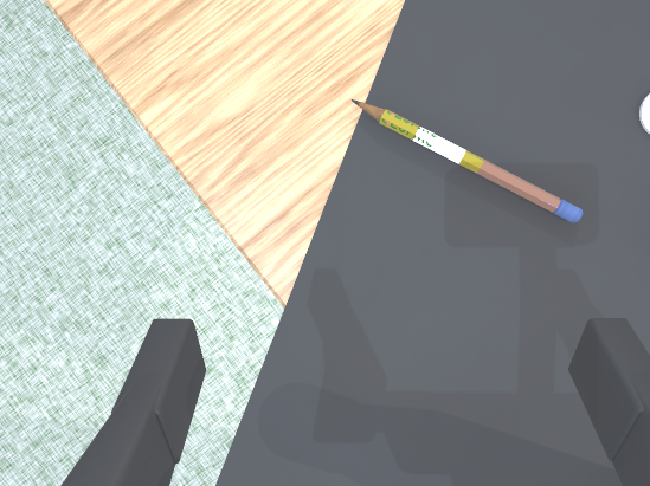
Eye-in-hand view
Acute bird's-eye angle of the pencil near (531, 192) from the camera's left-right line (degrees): 28
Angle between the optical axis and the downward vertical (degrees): 5
